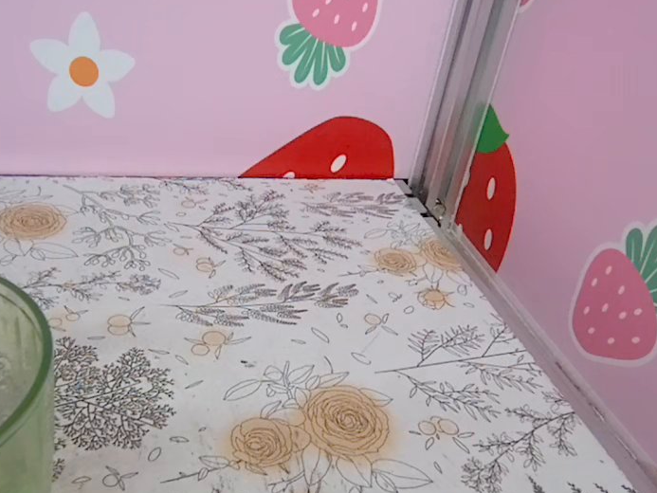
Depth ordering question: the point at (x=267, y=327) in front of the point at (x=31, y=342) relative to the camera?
No

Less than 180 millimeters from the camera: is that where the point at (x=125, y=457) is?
No

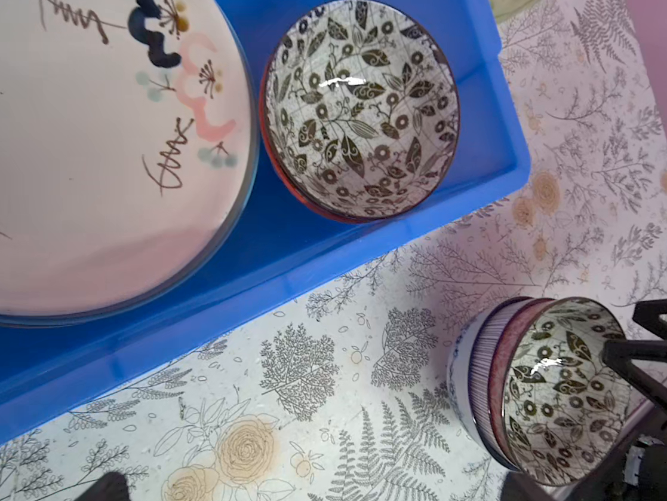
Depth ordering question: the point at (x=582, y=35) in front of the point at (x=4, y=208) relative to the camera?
No

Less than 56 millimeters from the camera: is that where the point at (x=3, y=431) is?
No

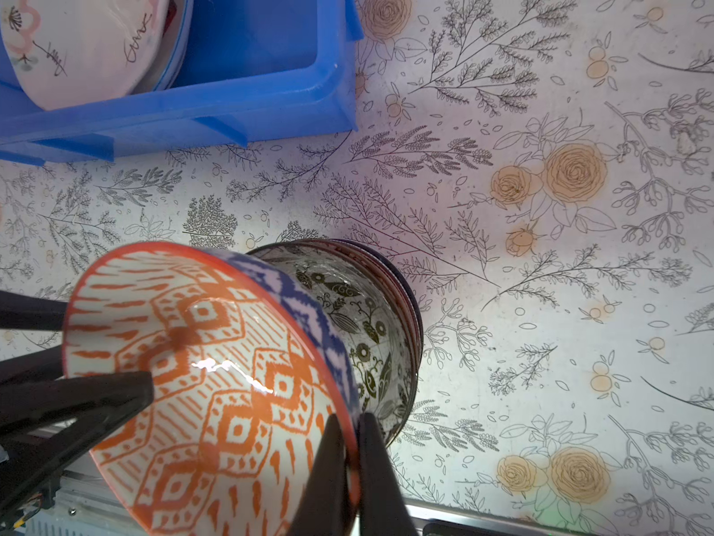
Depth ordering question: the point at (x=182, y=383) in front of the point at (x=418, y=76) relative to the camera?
Yes

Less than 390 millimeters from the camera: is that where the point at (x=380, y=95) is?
Yes

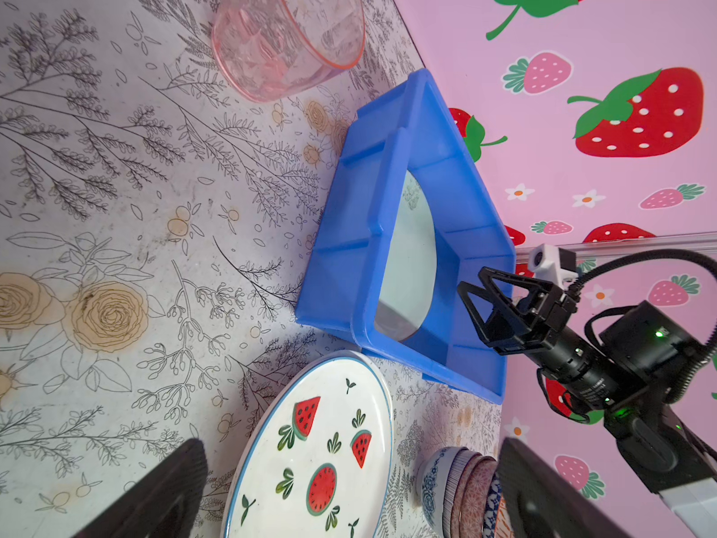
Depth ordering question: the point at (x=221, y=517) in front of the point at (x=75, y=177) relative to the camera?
No

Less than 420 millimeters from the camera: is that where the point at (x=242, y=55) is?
Yes

